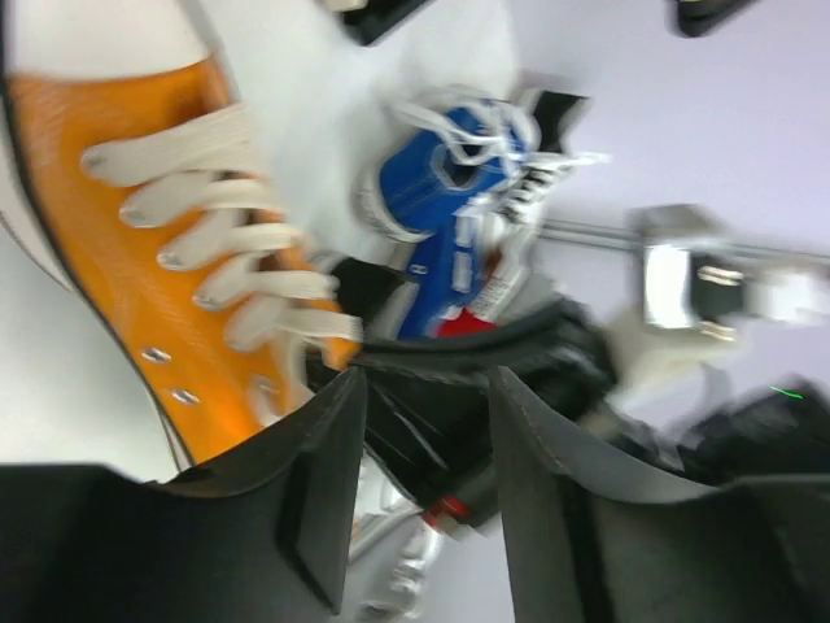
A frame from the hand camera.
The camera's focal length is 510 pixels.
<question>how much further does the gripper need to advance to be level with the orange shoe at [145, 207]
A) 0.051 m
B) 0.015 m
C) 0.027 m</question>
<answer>A</answer>
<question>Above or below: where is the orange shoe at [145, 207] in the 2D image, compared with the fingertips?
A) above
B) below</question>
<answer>A</answer>
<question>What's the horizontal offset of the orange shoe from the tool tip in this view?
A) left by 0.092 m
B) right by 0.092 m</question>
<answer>A</answer>
